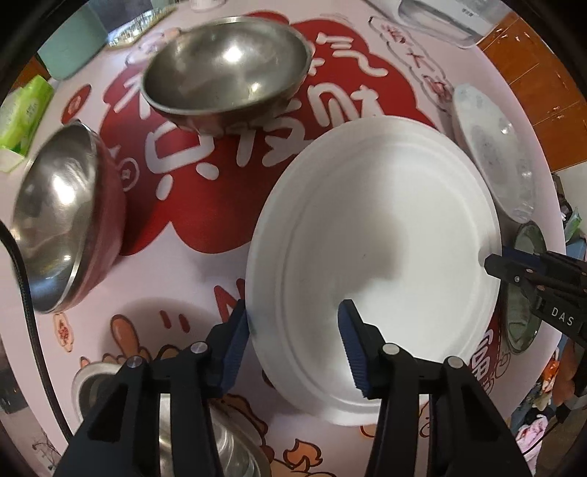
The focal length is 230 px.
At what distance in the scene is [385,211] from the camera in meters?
0.137

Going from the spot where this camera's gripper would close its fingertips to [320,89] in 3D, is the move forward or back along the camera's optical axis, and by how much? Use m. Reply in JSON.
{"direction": "forward", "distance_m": 0.032}

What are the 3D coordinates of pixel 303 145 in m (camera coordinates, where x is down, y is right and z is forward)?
(-0.078, 0.009, 0.156)

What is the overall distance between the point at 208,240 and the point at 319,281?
77 millimetres

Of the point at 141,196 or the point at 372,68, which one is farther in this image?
the point at 372,68

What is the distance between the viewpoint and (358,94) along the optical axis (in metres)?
0.167

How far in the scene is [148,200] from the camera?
5.54 inches

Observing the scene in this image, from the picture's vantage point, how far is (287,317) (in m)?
0.116

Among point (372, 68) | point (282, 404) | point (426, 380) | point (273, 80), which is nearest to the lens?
point (426, 380)

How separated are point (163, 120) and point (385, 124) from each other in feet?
0.568

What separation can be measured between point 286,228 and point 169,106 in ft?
0.340

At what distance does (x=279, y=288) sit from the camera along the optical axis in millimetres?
114

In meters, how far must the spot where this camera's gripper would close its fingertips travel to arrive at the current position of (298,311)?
0.010

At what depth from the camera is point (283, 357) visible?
0.112m

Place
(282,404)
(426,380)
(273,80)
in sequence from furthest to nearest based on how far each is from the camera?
(282,404), (273,80), (426,380)

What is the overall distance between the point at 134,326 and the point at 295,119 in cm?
20.4

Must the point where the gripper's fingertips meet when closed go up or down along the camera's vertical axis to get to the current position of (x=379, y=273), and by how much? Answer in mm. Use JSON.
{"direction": "up", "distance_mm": 19}

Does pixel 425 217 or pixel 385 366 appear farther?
pixel 425 217

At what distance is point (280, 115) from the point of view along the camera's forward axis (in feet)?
0.511

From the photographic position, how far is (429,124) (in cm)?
17.5

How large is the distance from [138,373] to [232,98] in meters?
0.169

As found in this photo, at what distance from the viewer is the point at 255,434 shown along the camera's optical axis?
0.136 meters

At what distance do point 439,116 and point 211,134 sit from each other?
0.234 metres

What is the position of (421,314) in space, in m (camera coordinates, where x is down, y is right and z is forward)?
(0.049, 0.096, 0.143)

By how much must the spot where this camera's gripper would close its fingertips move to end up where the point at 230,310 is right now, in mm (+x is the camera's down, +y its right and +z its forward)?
(6, -41, 12)

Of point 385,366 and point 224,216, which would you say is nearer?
point 385,366

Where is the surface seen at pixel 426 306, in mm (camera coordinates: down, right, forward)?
(43, 101, 144)
